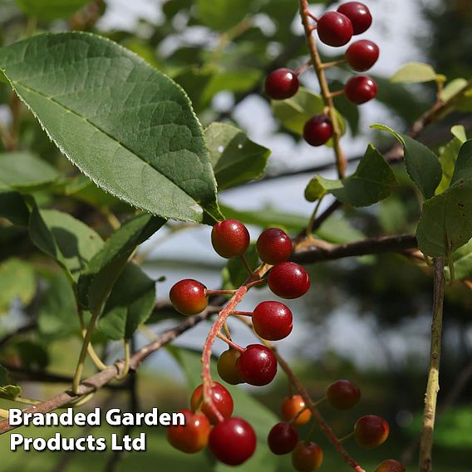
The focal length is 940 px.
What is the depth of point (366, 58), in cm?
24.2
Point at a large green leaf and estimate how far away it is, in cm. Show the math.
Position in the image: (358, 183)
Edges: (305, 196), (393, 173)
Apparent size = sqrt((393 - 305)**2 + (196 - 173)**2) = 91 px
Physical size ~ 2.2 cm
Depth = focal length * physical size / apparent size = 940 * 2.2 / 91 = 22.7 cm
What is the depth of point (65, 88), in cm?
22.6
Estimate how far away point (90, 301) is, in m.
0.24
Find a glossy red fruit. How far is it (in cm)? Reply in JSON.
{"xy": [233, 441], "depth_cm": 16.3}
